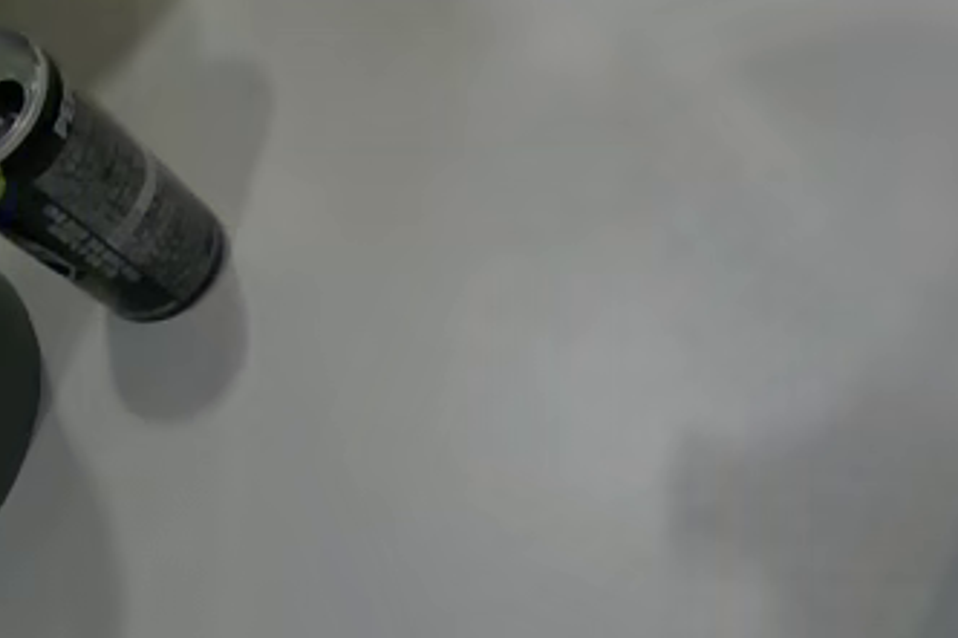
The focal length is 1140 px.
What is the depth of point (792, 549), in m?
0.340
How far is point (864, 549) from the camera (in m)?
0.335
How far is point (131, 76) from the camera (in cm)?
45.1
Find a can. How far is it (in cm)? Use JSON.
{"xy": [1, 128], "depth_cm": 32.4}
